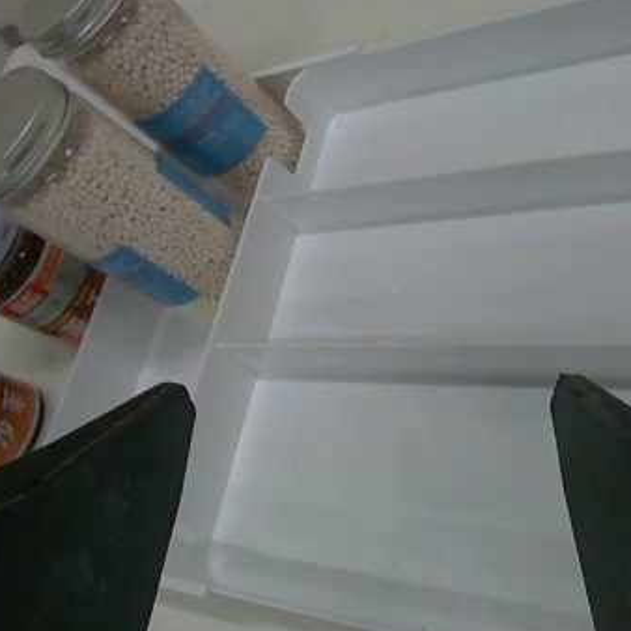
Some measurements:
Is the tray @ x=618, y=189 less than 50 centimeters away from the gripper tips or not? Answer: yes
